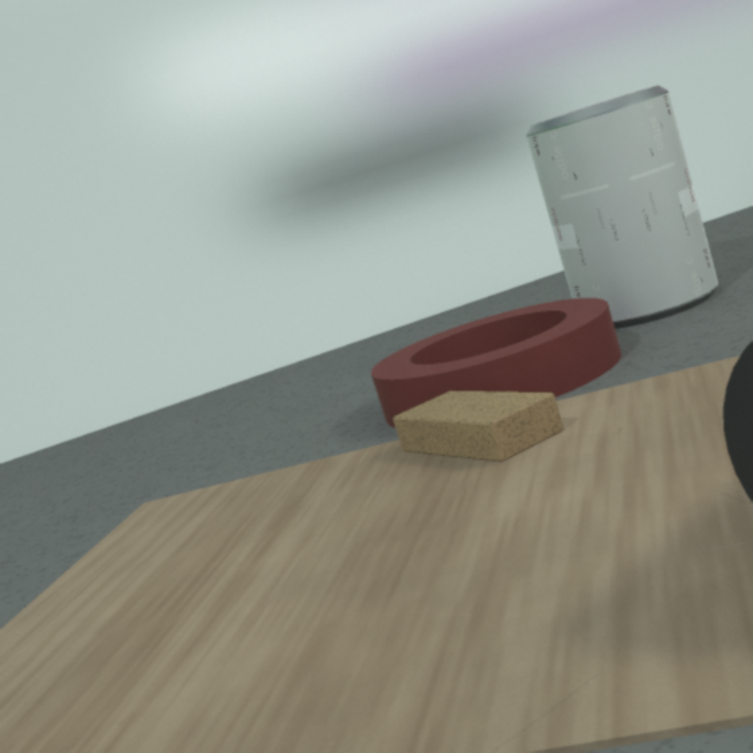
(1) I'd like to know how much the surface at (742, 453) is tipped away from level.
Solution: 90°
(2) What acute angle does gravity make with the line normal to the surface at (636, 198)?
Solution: 90°
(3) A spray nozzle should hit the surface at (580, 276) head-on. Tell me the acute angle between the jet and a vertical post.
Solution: 90°
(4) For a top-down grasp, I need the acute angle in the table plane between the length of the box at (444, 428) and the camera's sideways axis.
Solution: 58°
